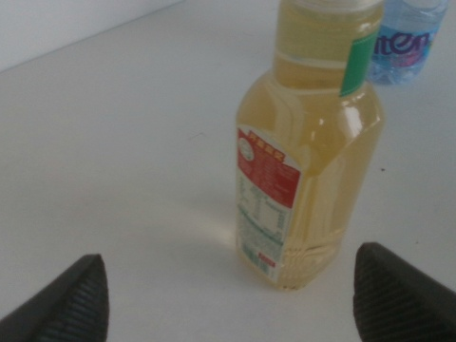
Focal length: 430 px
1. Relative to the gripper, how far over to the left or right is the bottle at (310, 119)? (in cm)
3.4 to the right
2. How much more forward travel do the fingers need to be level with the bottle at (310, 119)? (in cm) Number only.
7.9
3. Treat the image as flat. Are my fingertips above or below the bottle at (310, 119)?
below
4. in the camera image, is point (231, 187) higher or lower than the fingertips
higher
